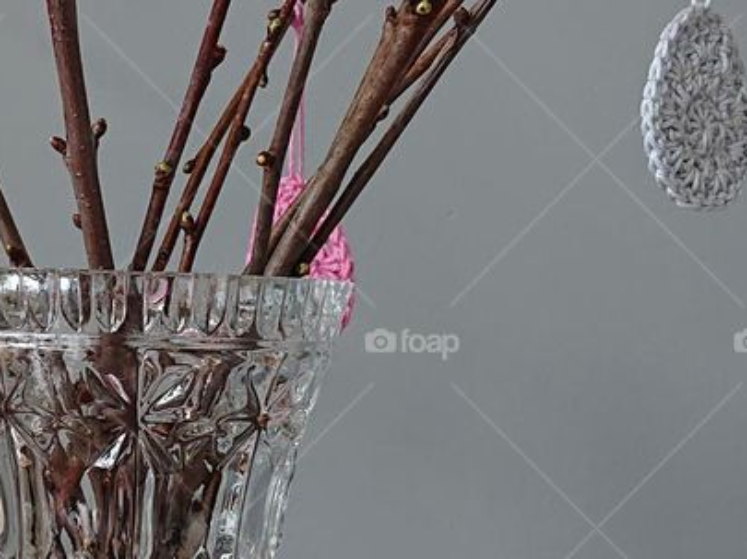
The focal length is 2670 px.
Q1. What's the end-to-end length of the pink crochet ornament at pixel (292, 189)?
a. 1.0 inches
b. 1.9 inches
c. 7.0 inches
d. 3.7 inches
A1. d. 3.7 inches

